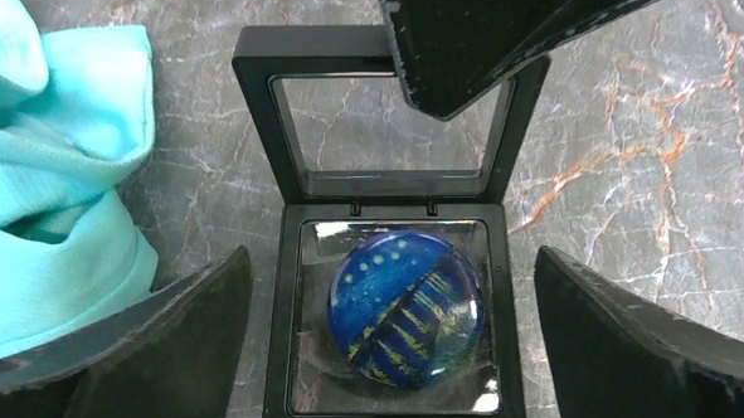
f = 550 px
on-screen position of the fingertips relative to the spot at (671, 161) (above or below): below
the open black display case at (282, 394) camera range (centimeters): 15.1
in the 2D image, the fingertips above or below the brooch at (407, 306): above
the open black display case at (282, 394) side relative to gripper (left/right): left
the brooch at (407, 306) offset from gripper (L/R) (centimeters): right 0.3
